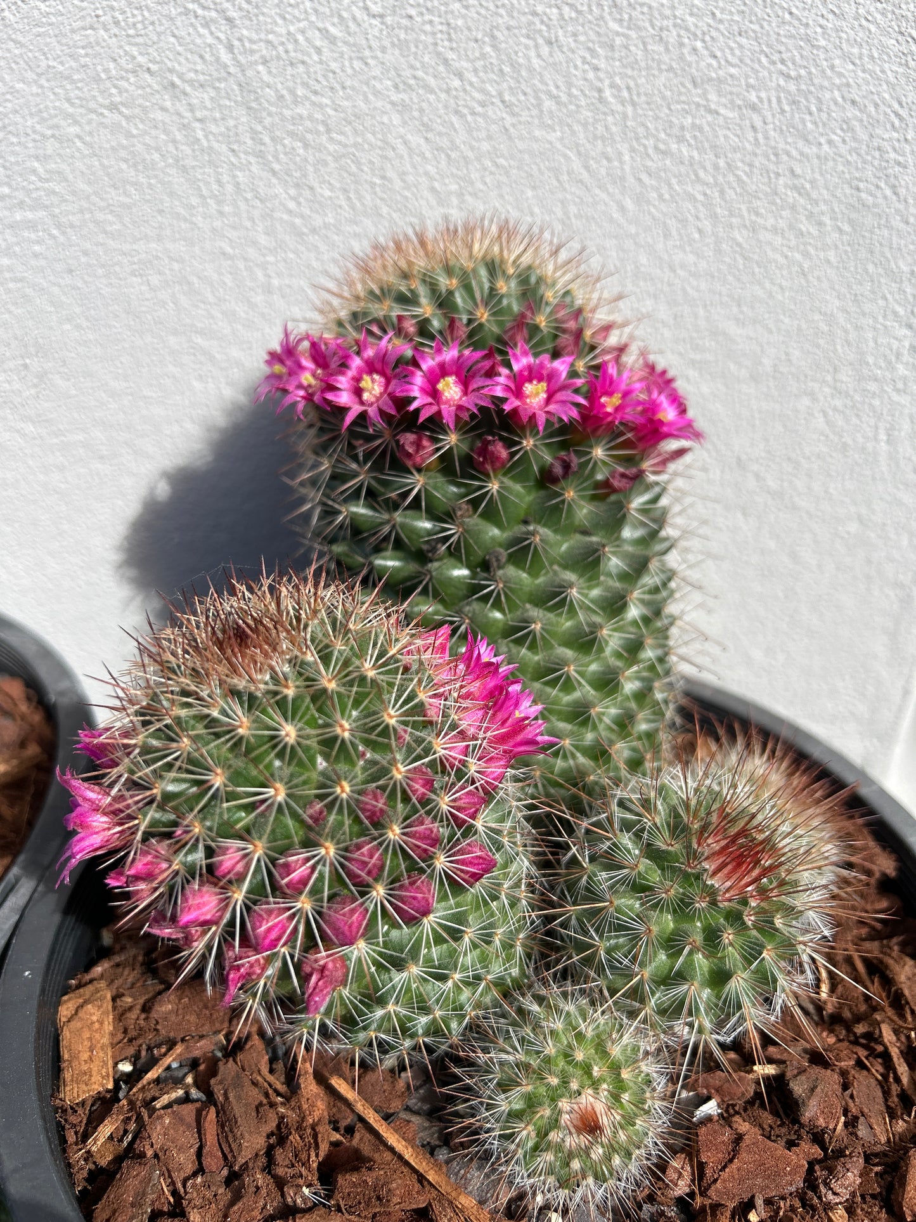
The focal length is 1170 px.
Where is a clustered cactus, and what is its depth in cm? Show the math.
Position in the image: (416, 737)
Endpoints: (395, 246), (556, 1199)
Size in the image = √((556 - 395)² + (1199 - 246)²) = 967 px
True size ≈ 19.3 cm
Distance = focal length · true size / size in the image = 1170 · 19.3 / 967 = 23.4 cm
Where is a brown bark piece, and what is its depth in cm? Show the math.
Position in the image: (85, 1041)
Endpoints: (78, 1101), (88, 984)
Size in the image = √((88 - 78)² + (1101 - 984)²) = 117 px
True size ≈ 2.4 cm
Distance = focal length · true size / size in the image = 1170 · 2.4 / 117 = 24.0 cm
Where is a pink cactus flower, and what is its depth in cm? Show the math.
Position in the image: (93, 822)
Endpoints: (68, 881), (99, 786)
Size in the image = √((99 - 68)² + (881 - 786)²) = 100 px
True size ≈ 1.8 cm
Distance = focal length · true size / size in the image = 1170 · 1.8 / 100 = 21.1 cm
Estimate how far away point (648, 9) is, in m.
0.297
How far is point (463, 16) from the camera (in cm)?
29.7
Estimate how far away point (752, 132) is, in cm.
30.9
